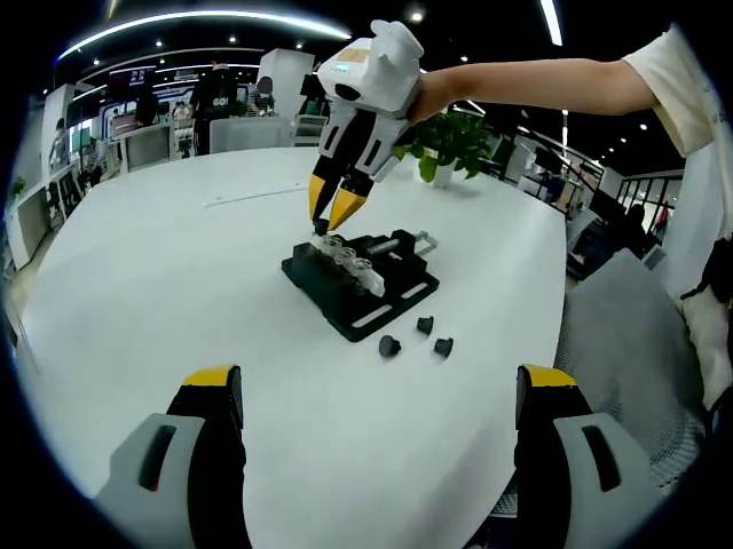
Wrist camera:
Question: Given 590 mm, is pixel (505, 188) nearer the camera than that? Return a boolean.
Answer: False

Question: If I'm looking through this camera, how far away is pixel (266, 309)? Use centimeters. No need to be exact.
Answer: 22 cm

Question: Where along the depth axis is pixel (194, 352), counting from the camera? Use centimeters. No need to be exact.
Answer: 15 cm

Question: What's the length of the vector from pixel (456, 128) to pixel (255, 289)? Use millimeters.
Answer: 737 mm

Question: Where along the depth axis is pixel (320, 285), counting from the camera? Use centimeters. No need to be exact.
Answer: 22 cm

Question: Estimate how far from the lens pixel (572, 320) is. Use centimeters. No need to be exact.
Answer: 29 cm

